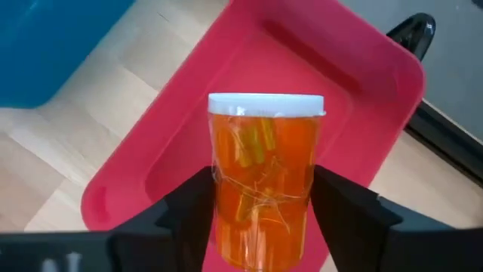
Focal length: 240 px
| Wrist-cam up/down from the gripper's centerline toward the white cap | up |
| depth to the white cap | 78 millimetres |
